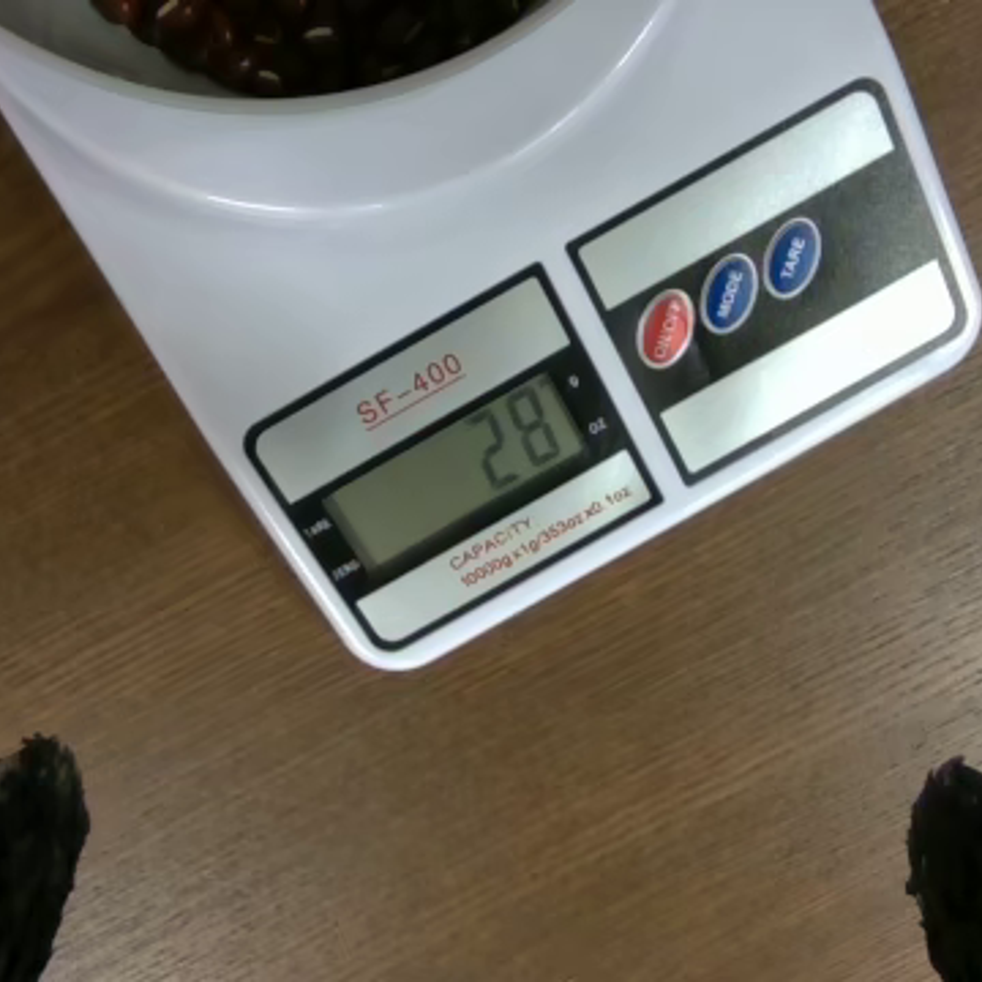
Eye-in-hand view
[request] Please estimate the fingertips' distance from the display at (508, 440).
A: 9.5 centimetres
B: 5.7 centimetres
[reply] A
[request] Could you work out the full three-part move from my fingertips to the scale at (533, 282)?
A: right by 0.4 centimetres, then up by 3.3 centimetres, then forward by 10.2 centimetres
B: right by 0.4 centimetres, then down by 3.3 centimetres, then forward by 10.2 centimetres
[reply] A
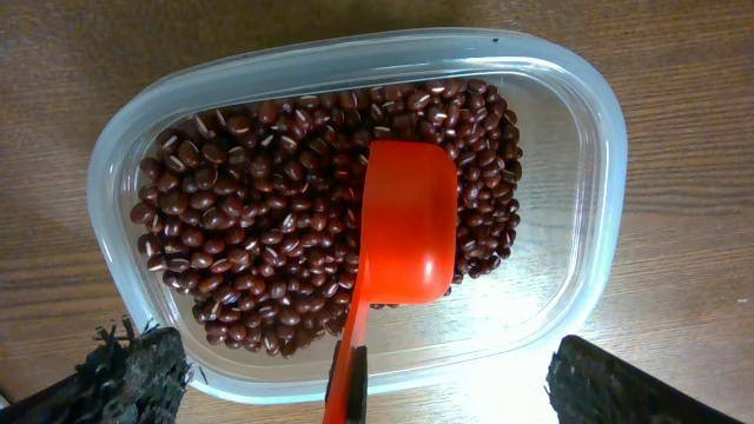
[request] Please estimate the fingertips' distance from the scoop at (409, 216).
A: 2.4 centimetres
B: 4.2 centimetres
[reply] B
